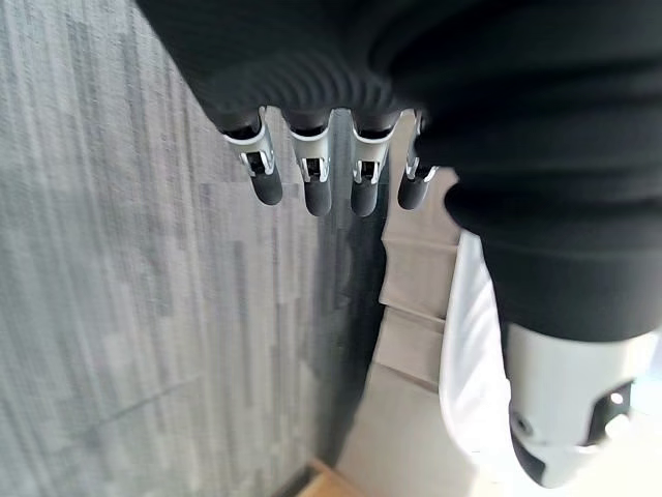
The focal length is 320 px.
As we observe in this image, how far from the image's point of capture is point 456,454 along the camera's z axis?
903 mm

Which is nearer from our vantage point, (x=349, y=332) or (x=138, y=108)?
(x=138, y=108)

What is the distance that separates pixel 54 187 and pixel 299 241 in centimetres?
50.2

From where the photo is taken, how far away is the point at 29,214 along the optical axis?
17.83 inches

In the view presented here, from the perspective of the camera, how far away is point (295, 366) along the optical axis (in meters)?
0.993

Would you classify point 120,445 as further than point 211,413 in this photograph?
No

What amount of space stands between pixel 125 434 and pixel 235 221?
1.579 feet

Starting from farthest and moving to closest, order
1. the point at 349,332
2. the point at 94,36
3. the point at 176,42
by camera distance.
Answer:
1. the point at 349,332
2. the point at 94,36
3. the point at 176,42

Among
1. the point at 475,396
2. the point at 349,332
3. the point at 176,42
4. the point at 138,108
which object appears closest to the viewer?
the point at 176,42

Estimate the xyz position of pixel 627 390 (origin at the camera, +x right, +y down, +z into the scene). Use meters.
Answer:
(0.065, 0.028, 0.072)

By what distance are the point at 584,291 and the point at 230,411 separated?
927mm

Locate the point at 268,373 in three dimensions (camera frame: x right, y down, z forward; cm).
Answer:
(-19.6, 29.9, 91.2)

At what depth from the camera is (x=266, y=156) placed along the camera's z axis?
0.435 feet

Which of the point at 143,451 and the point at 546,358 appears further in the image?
the point at 143,451

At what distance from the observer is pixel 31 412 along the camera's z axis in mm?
517

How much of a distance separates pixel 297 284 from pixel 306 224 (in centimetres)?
17.0

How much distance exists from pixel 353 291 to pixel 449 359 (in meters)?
0.435

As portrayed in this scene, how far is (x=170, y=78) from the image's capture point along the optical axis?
1.763 ft

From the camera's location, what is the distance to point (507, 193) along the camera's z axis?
61 mm

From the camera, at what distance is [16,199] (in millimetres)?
438

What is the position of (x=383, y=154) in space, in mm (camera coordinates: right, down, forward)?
(20, -50, 144)

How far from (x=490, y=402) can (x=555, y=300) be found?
0.854 metres

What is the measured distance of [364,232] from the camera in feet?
3.508
